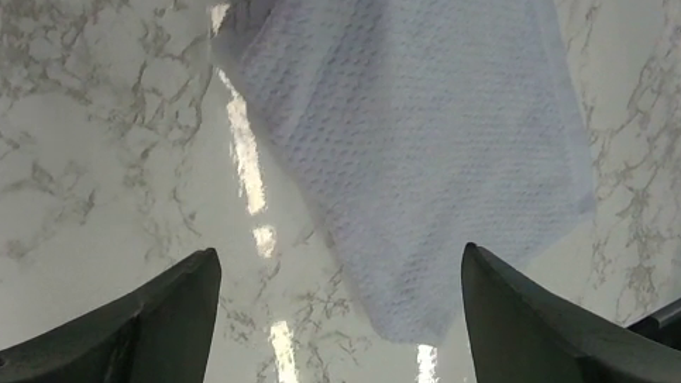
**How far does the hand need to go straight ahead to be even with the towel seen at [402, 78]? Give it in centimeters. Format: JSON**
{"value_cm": 11}

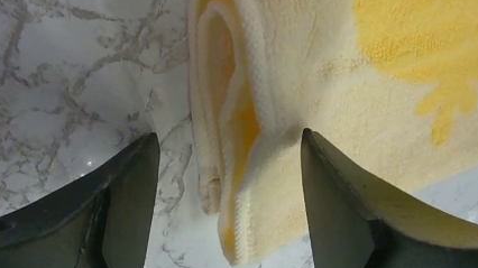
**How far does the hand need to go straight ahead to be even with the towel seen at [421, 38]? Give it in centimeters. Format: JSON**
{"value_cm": 2}

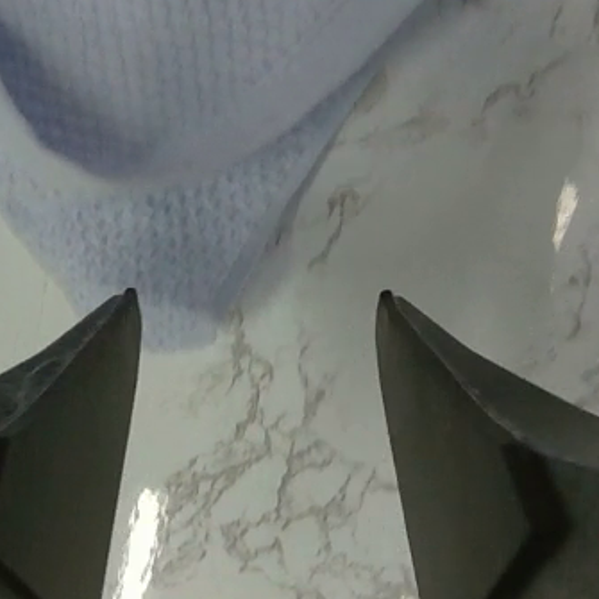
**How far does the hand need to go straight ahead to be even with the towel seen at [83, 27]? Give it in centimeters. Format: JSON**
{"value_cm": 7}

